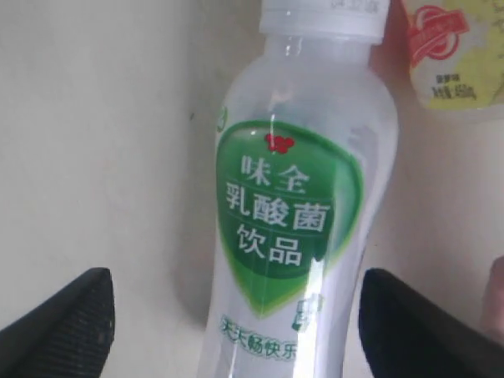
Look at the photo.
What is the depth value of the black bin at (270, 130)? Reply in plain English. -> I'd need a view that shows the black bin, and this one doesn't.
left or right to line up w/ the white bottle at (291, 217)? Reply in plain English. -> Right, judging by the image.
